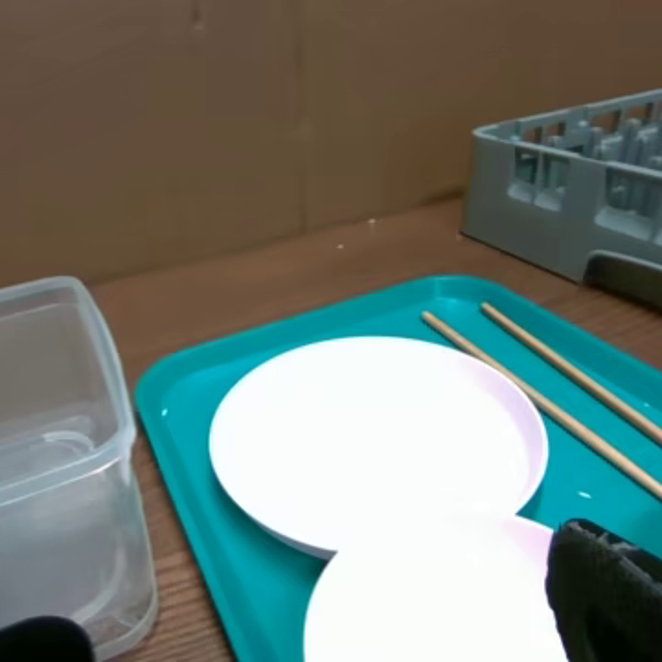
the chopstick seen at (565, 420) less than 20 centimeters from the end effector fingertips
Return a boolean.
false

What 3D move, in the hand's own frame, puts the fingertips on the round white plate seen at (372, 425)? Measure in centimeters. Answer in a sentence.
In the end effector's frame, the offset from the fingertips to the round white plate seen at (372, 425) is 6.5 centimeters to the right, 14.0 centimeters down and 23.3 centimeters forward.

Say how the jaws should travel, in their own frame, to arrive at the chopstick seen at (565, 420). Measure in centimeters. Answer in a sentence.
Measured from the fingertips in the end effector's frame, the chopstick seen at (565, 420) lies 17.6 centimeters to the right, 12.8 centimeters down and 22.1 centimeters forward.

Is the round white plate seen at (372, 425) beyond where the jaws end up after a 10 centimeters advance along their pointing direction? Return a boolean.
true

